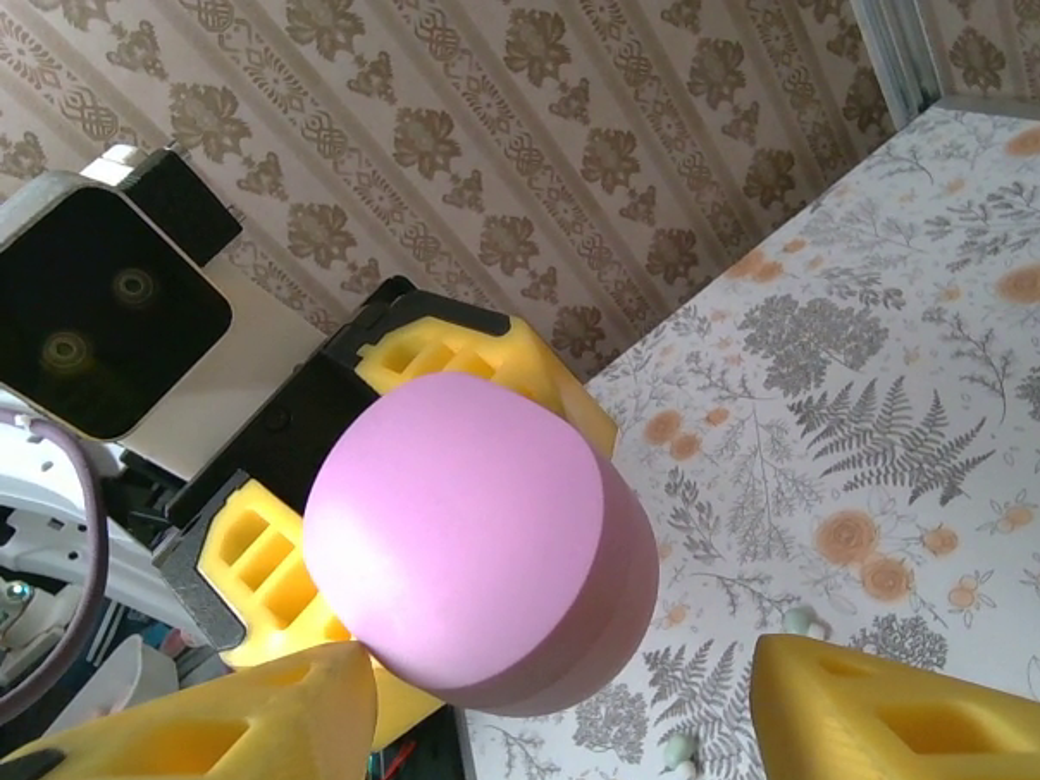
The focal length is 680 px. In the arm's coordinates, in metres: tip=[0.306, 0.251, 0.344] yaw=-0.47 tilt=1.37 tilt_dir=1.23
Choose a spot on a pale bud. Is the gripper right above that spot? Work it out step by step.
Pale bud: pixel (796, 617)
Spot straight below the gripper: (564, 668)
Error right in the picture ≈ -0.027 m (measured in the arm's xy plane; from this camera angle, the point appears right of the landing spot)
Error up in the picture ≈ 0.202 m
Picture right, in the arm's axes = (cos(yaw), sin(yaw)) = (cos(-0.47), sin(-0.47)) = (0.892, -0.453)
Picture up, in the arm's axes = (-sin(yaw), cos(yaw)) = (0.453, 0.892)
Move = error right · picture right + error up · picture up = -0.027 · (0.892, -0.453) + 0.202 · (0.453, 0.892) = (0.067, 0.192) m
Goal = tip + move = (0.306, 0.251) + (0.067, 0.192) = (0.373, 0.443) m
Distance to move = √(0.067² + 0.192²) = 0.203 m
Lined up (within 0.02 m)? 0.203 ≥ 0.02, so no
